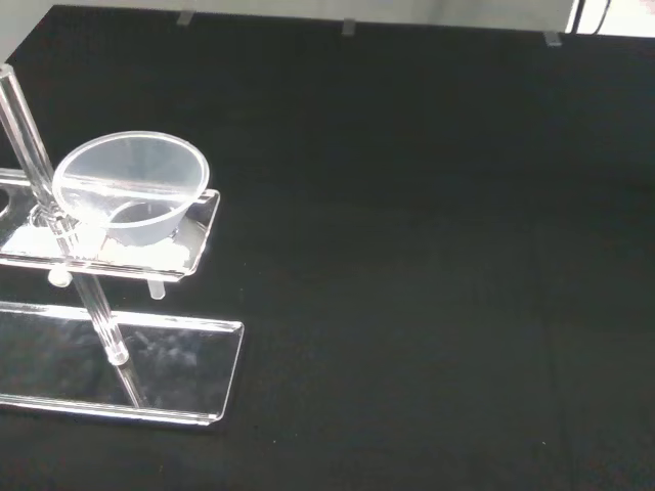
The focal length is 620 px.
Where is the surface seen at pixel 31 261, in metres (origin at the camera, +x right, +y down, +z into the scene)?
(-0.184, 0.009, 0.388)

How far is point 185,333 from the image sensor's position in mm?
557

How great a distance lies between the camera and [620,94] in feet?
2.715

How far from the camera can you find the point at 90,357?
1.772 ft

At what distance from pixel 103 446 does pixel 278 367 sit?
0.149 metres

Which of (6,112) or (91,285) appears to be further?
(91,285)

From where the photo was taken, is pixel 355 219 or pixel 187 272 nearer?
pixel 187 272

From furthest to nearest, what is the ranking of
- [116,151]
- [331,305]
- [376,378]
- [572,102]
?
[572,102], [331,305], [376,378], [116,151]

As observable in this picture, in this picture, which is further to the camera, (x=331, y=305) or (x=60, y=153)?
(x=60, y=153)

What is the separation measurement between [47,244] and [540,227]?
0.477m

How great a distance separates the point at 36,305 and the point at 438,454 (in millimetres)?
382

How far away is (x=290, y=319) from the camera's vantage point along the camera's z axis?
22.52 inches

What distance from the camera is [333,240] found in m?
0.641

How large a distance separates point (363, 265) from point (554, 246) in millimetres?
197

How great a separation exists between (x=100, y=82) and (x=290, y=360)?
0.504m

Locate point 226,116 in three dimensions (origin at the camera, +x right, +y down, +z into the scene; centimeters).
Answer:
(-13.0, -16.4, 78.5)

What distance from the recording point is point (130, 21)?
939 mm

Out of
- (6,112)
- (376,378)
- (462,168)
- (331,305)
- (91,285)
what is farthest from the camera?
(462,168)

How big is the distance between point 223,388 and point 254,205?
0.224m

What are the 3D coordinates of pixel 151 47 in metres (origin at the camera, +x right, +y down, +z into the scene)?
(-0.252, -0.282, 0.891)

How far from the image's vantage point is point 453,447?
49.1 cm

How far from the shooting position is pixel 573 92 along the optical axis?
2.722ft

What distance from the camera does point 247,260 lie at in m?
0.621
